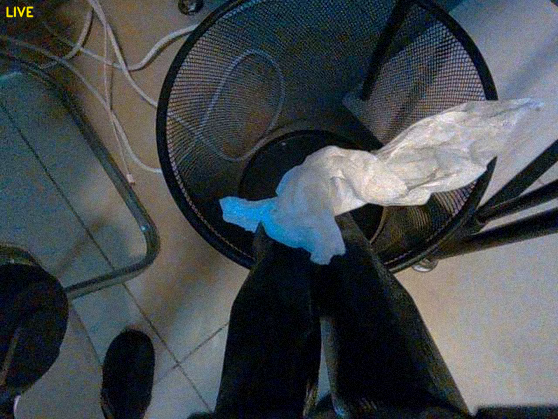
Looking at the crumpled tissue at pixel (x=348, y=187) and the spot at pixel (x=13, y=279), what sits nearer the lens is the crumpled tissue at pixel (x=348, y=187).
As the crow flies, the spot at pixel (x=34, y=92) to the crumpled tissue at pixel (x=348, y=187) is 70.2 cm.
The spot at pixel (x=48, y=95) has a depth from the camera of 59.5 cm.
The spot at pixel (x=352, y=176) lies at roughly 8.1 cm from the camera.
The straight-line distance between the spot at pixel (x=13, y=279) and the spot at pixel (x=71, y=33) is 55.1 cm.
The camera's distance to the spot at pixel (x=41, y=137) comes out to 58.1 cm.
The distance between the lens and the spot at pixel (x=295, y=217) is 7.0 cm.
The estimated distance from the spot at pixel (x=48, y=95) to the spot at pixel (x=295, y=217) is 68.5 cm.
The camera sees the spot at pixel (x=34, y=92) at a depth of 59.8 cm.
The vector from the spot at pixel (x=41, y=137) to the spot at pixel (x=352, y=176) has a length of 65.7 cm.
